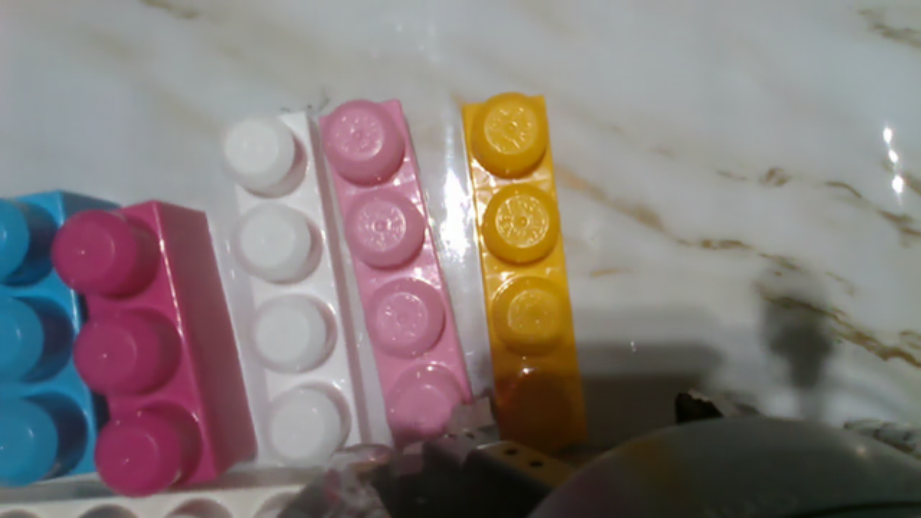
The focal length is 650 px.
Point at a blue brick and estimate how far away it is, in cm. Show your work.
Location: (52, 415)
Edge pixels: (58, 192), (58, 475)
Apparent size = 475 − 192 = 283 px
True size ≈ 9.3 cm
Depth = focal length × true size ÷ apparent size = 650 × 9.3 ÷ 283 = 21.4 cm
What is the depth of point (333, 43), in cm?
26.0
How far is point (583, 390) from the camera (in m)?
0.254
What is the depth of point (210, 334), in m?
0.236
